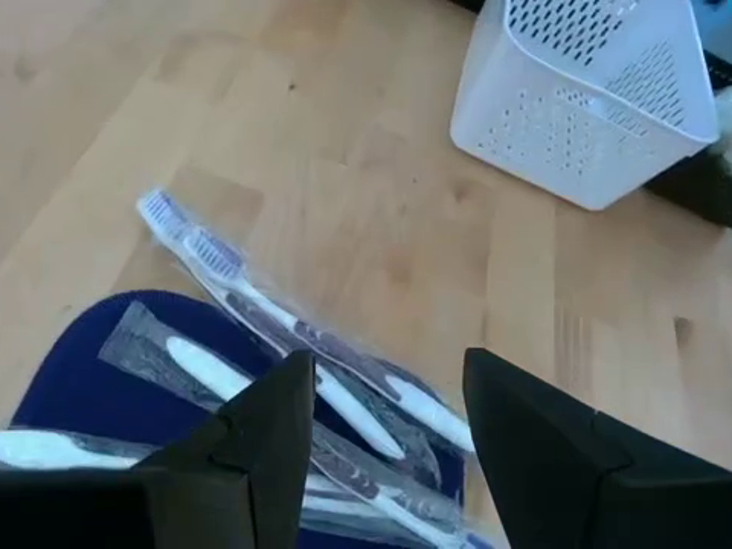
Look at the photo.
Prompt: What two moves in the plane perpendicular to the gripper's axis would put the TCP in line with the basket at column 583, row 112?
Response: 12.9 centimetres right / 5.0 centimetres up

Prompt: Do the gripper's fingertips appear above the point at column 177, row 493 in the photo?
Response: yes

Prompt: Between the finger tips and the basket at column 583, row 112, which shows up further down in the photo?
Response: the finger tips

